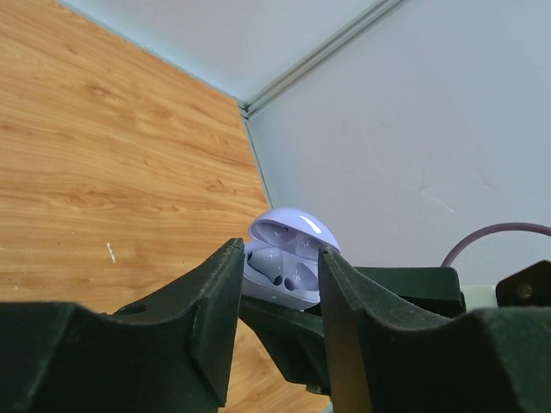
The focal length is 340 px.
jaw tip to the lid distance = 13 mm
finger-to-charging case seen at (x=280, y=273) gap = 12 mm
